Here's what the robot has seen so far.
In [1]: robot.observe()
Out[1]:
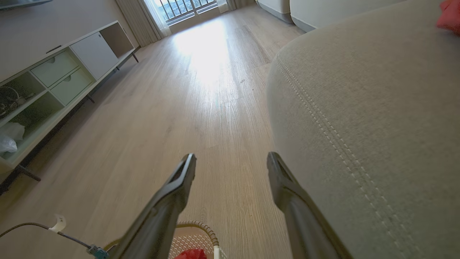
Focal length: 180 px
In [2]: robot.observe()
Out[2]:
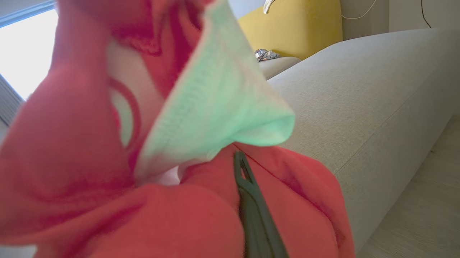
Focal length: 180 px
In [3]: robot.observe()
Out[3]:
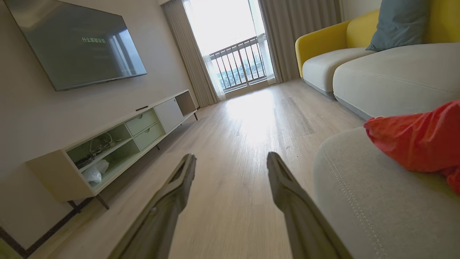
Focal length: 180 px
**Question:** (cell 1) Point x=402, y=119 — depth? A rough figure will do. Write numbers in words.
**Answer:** fourteen centimetres

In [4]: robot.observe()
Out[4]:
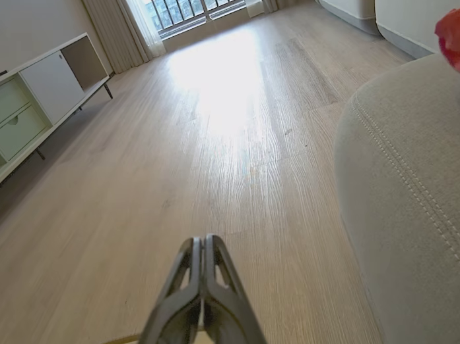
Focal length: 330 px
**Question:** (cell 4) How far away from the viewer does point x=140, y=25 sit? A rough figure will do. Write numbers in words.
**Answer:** three hundred twenty centimetres

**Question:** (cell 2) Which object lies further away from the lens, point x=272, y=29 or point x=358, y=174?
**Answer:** point x=272, y=29

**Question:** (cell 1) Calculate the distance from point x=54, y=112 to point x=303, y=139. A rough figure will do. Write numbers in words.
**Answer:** one hundred sixty-three centimetres

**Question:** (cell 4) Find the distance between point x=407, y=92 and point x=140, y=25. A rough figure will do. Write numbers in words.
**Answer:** three hundred twenty-nine centimetres

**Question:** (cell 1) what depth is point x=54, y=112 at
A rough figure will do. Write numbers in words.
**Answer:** one hundred nineteen centimetres

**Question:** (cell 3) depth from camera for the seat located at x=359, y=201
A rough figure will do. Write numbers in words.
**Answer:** twenty-eight centimetres

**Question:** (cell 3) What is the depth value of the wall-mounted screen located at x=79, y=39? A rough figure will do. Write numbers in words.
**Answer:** one hundred fifty-seven centimetres

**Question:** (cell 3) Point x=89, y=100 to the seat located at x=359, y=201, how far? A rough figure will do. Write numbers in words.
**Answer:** two hundred three centimetres

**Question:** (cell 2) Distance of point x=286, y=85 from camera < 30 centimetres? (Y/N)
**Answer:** N

